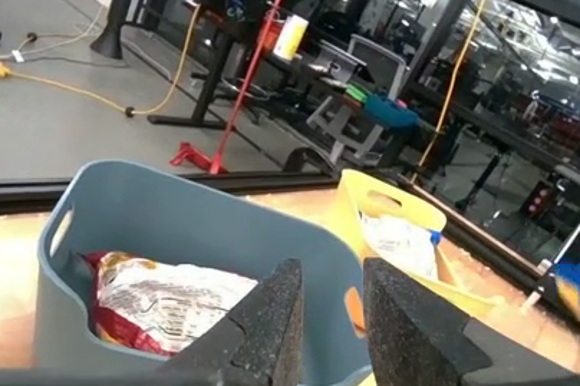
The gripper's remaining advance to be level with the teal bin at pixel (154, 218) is 0.209 metres.
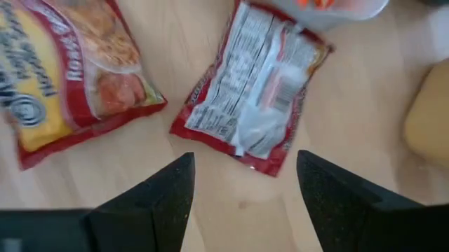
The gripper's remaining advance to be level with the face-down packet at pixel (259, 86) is 0.124 metres.
